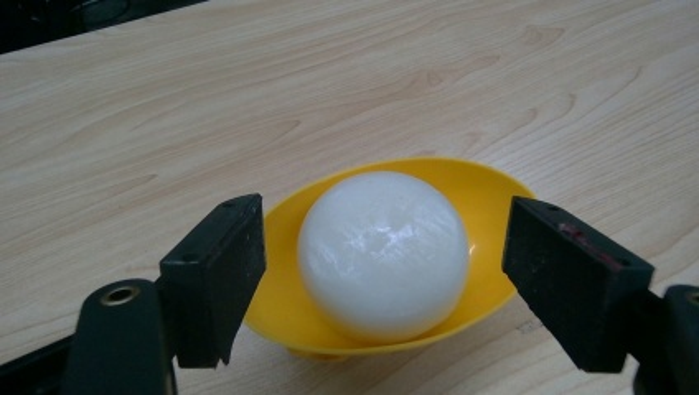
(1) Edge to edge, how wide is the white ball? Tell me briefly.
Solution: To fit around the white ball, the fingers should spread 6.2cm.
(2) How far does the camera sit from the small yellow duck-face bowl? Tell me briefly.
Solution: The small yellow duck-face bowl has a depth from the camera of 14.1cm.
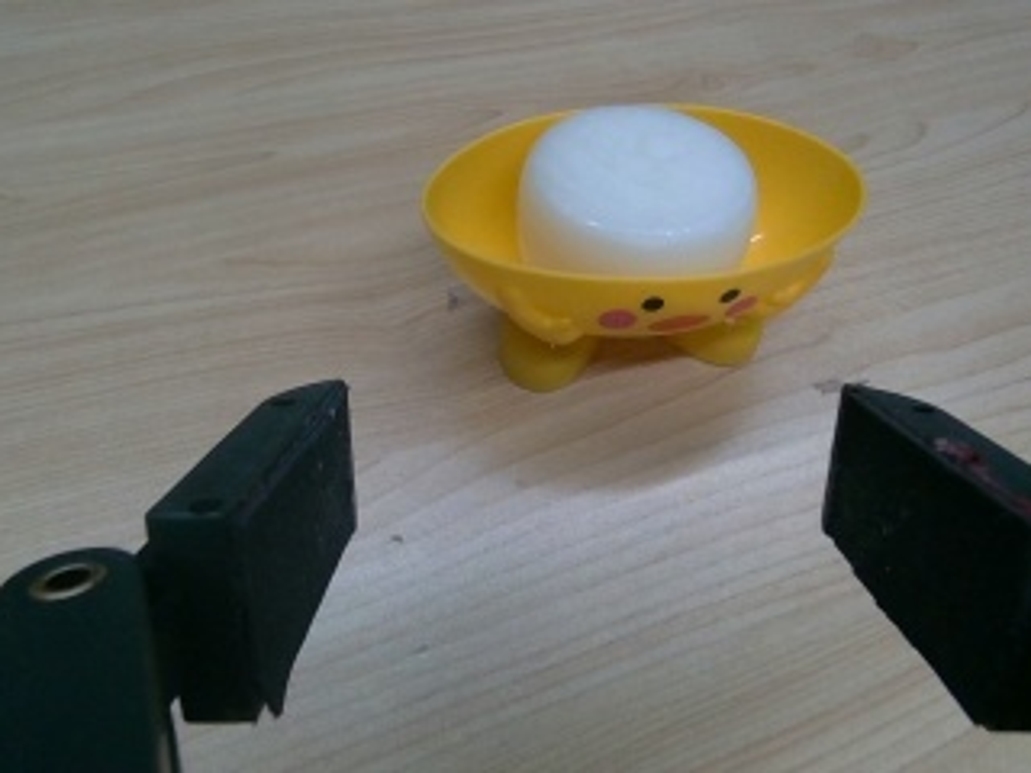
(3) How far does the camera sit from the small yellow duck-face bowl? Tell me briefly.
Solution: The small yellow duck-face bowl has a depth from the camera of 18.3cm.
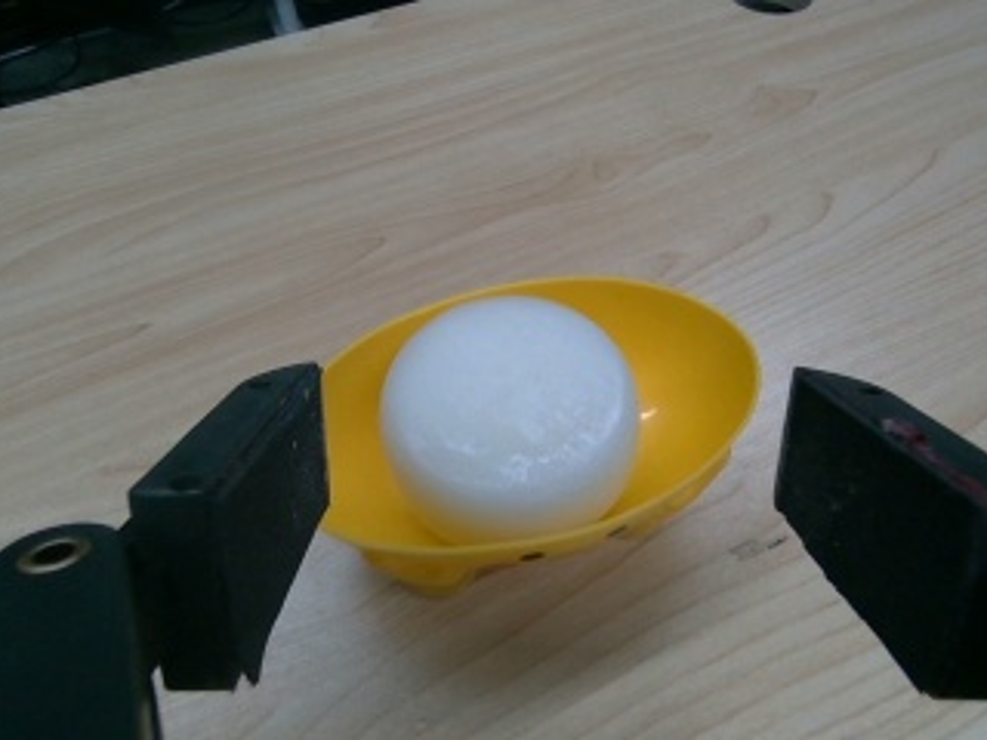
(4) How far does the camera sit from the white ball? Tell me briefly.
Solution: The white ball has a depth from the camera of 16.2cm.
